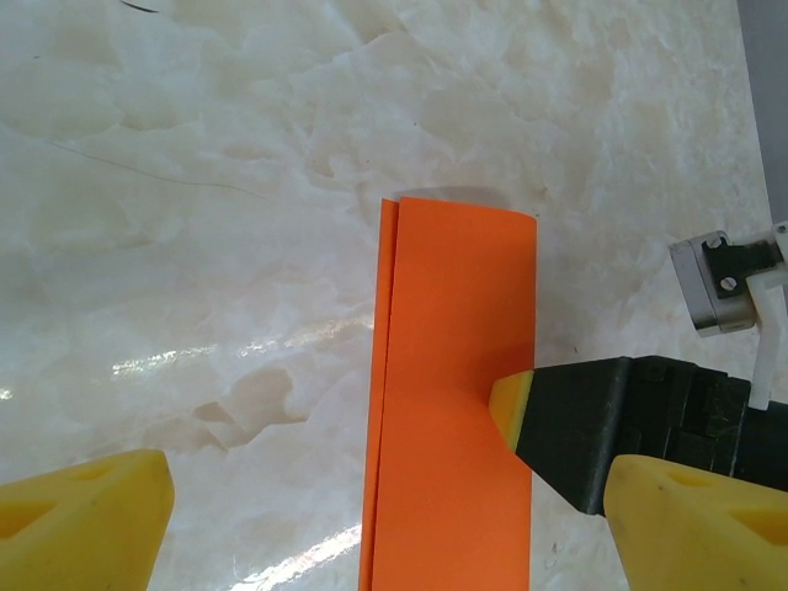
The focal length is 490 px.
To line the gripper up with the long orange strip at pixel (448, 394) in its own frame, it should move 3.0 centimetres right and 8.1 centimetres down.
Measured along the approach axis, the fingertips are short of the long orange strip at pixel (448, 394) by 13.3 centimetres.
